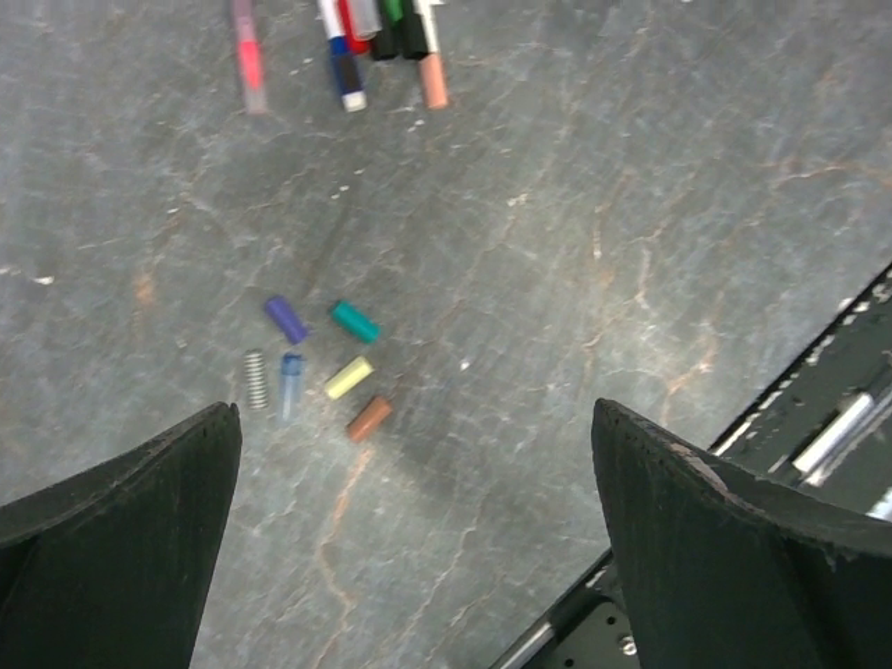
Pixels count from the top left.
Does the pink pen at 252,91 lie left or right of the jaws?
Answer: left
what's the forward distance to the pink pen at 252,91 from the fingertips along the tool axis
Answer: 0.249 meters
